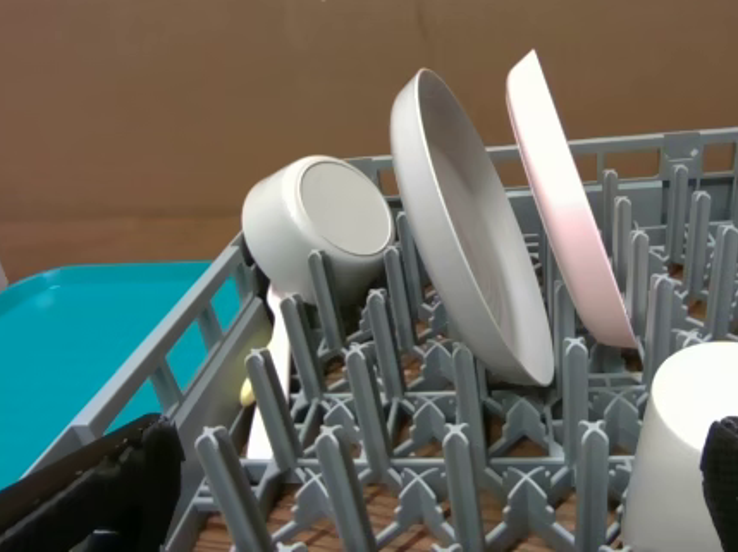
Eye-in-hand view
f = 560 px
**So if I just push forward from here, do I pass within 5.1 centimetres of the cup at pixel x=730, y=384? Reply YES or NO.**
NO.

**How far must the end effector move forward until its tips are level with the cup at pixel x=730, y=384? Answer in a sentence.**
The cup at pixel x=730, y=384 lies ahead of the gripper tips, along the gripper axis, by 8.2 centimetres.

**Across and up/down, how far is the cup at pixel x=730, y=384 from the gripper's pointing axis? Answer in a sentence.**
To line the gripper up with the cup at pixel x=730, y=384 in its own frame, it should move 9.9 centimetres to the right and 5.3 centimetres down.

